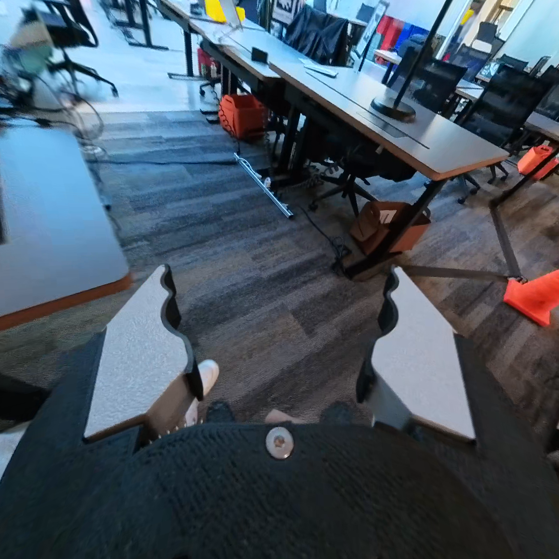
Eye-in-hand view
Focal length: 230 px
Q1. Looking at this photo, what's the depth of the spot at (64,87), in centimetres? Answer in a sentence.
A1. The camera is separated from the spot at (64,87) by 228.6 cm.

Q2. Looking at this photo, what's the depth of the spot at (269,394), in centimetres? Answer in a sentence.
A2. The camera is separated from the spot at (269,394) by 105.7 cm.

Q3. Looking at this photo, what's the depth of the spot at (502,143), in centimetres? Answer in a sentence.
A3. The camera is separated from the spot at (502,143) by 212.7 cm.

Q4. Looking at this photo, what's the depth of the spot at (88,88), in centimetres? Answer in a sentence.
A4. The camera is separated from the spot at (88,88) by 240.5 cm.

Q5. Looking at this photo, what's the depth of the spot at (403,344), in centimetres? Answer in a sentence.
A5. The camera is separated from the spot at (403,344) by 7.7 cm.

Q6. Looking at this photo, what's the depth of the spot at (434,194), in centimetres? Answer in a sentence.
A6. The camera is separated from the spot at (434,194) by 125.4 cm.

